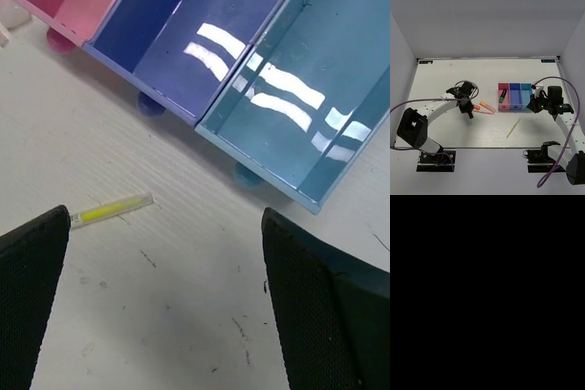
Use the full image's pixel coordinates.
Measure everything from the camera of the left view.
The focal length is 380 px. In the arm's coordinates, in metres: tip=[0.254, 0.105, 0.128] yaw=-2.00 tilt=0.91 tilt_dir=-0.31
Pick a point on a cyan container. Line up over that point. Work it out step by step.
Cyan container: pixel (352, 64)
Spot straight below the gripper: (197, 199)
Gap right in the picture ≈ 0.103 m
Gap up in the picture ≈ 0.090 m
Picture right, in the arm's axes = (cos(yaw), sin(yaw)) = (cos(-2.00), sin(-2.00)) = (-0.416, -0.909)
Picture up, in the arm's axes = (-sin(yaw), cos(yaw)) = (0.909, -0.416)
Move = gap right × picture right + gap up × picture up = 0.103 × (-0.416, -0.909) + 0.090 × (0.909, -0.416) = (0.039, -0.131) m
Goal = tip + move = (0.254, 0.105) + (0.039, -0.131) = (0.293, -0.026) m
Length of the move = √(0.039² + (-0.131)²) = 0.137 m
Lined up before the move (within 0.02 m)? 0.137 ≥ 0.02, so no
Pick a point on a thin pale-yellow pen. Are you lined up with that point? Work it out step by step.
Thin pale-yellow pen: pixel (111, 211)
Spot straight below the gripper: (197, 199)
Gap right in the picture ≈ -0.062 m
Gap up in the picture ≈ -0.011 m
Picture right, in the arm's axes = (cos(yaw), sin(yaw)) = (cos(-2.00), sin(-2.00)) = (-0.416, -0.909)
Picture up, in the arm's axes = (-sin(yaw), cos(yaw)) = (0.909, -0.416)
Move = gap right × picture right + gap up × picture up = -0.062 × (-0.416, -0.909) + (-0.011) × (0.909, -0.416) = (0.016, 0.061) m
Goal = tip + move = (0.254, 0.105) + (0.016, 0.061) = (0.270, 0.166) m
Length of the move = √(0.016² + 0.061²) = 0.063 m
Lined up (within 0.02 m)? 0.063 ≥ 0.02, so no
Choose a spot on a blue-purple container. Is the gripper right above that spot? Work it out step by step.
Blue-purple container: pixel (189, 25)
Spot straight below the gripper: (197, 199)
Gap right in the picture ≈ -0.005 m
Gap up in the picture ≈ 0.121 m
Picture right, in the arm's axes = (cos(yaw), sin(yaw)) = (cos(-2.00), sin(-2.00)) = (-0.416, -0.909)
Picture up, in the arm's axes = (-sin(yaw), cos(yaw)) = (0.909, -0.416)
Move = gap right × picture right + gap up × picture up = -0.005 × (-0.416, -0.909) + 0.121 × (0.909, -0.416) = (0.112, -0.046) m
Goal = tip + move = (0.254, 0.105) + (0.112, -0.046) = (0.366, 0.059) m
Length of the move = √(0.112² + (-0.046)²) = 0.121 m
Lined up (within 0.02 m)? 0.121 ≥ 0.02, so no
